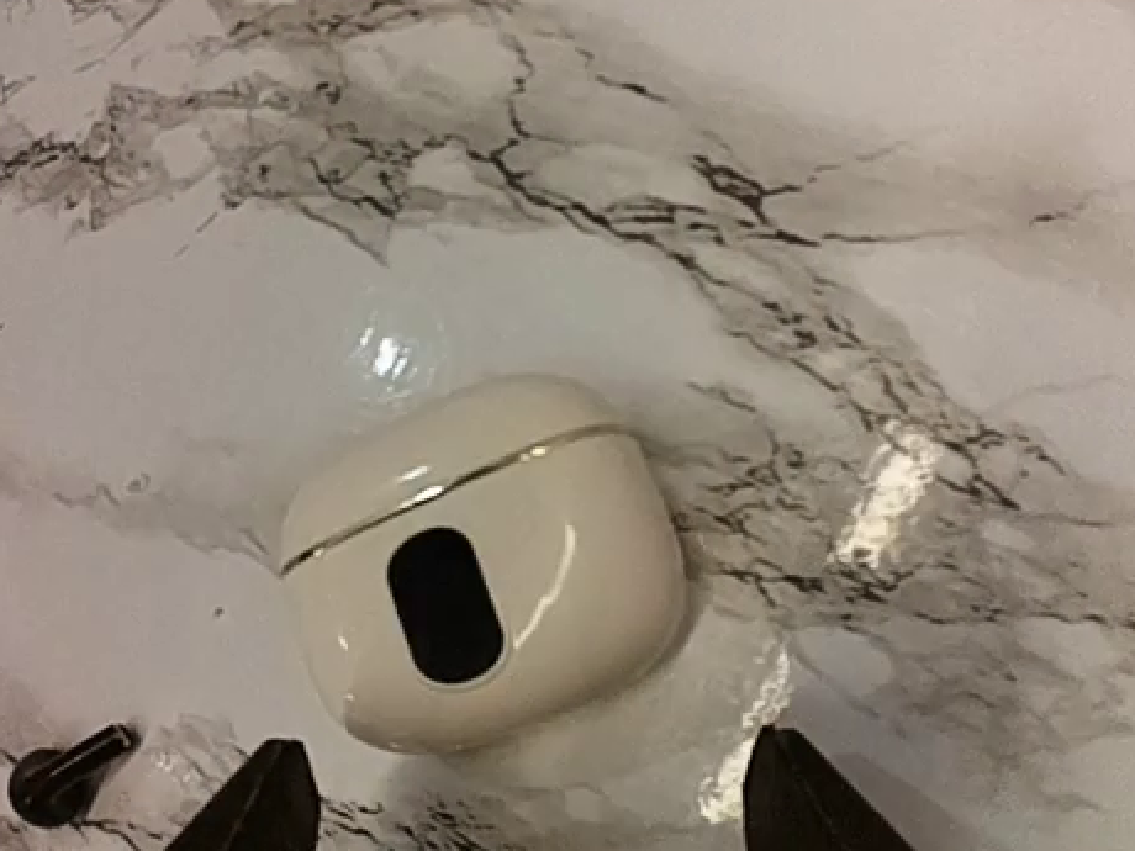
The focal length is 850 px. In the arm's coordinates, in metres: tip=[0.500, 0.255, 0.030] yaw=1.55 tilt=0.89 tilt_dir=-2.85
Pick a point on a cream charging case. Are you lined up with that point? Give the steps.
Cream charging case: at (482, 566)
Where the gripper would land if it went straight down: (575, 768)
Offset right in the picture ≈ -0.003 m
Offset up in the picture ≈ 0.027 m
Picture right, in the arm's axes = (cos(yaw), sin(yaw)) = (cos(1.55), sin(1.55)) = (0.021, 1.000)
Picture up, in the arm's axes = (-sin(yaw), cos(yaw)) = (-1.000, 0.021)
Move = offset right × picture right + offset up × picture up = -0.003 × (0.021, 1.000) + 0.027 × (-1.000, 0.021) = (-0.027, -0.002) m
Goal = tip + move = (0.500, 0.255) + (-0.027, -0.002) = (0.473, 0.253) m
Length of the move = √((-0.027)² + (-0.002)²) = 0.027 m
Lined up (within 0.02 m)? 0.027 ≥ 0.02, so no
